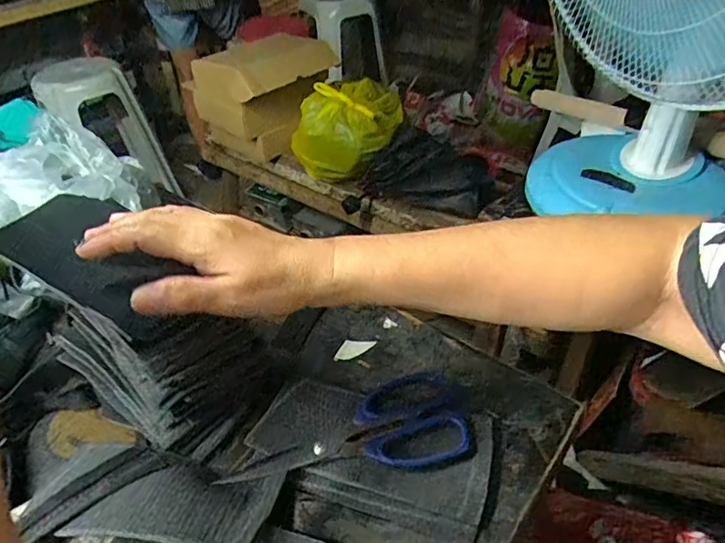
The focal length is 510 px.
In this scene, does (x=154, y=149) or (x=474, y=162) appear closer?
(x=474, y=162)

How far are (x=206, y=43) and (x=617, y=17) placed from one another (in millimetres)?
2006

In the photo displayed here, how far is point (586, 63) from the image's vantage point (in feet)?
2.18

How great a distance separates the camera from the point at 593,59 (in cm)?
65.6

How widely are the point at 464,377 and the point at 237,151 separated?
110.7 centimetres

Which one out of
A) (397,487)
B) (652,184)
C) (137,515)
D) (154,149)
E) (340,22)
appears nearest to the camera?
(137,515)

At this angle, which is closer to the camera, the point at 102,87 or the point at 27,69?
the point at 102,87

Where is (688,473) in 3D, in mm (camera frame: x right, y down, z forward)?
(554, 344, 876)

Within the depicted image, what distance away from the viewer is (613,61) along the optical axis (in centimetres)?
63.9

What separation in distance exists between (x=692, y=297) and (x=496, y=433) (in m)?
0.18

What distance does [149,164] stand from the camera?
1997 mm

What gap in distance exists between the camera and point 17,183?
1.667 feet

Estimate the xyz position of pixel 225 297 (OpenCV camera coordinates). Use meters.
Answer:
(-0.081, 0.016, 0.299)

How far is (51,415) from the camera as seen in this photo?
1.433 ft

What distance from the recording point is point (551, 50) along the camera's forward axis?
176.7 centimetres

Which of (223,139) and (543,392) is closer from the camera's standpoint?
(543,392)

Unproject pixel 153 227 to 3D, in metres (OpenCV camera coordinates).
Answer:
(-0.126, -0.027, 0.307)

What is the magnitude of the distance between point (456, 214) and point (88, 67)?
144.5cm

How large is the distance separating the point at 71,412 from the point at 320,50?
3.702 ft

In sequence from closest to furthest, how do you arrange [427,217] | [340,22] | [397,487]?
1. [397,487]
2. [427,217]
3. [340,22]

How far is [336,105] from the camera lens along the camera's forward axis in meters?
1.09

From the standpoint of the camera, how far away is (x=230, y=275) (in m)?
0.30

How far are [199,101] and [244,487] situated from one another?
1.19 metres
